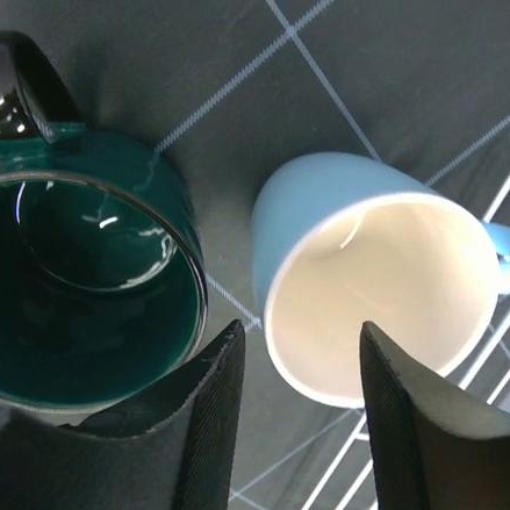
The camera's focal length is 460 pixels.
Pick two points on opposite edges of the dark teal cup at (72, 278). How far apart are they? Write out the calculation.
Real size ≈ 11.9 cm
Opposite edges: (72, 101), (72, 410)
Apparent size = 410 - 101 = 309 px
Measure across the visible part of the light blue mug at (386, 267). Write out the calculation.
Real size ≈ 8.1 cm
Opposite edges: (320, 402), (426, 188)
Apparent size = sqrt((426 - 320)^2 + (402 - 188)^2) = 239 px
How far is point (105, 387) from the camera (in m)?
0.169
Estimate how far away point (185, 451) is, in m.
0.078
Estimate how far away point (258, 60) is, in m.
0.202
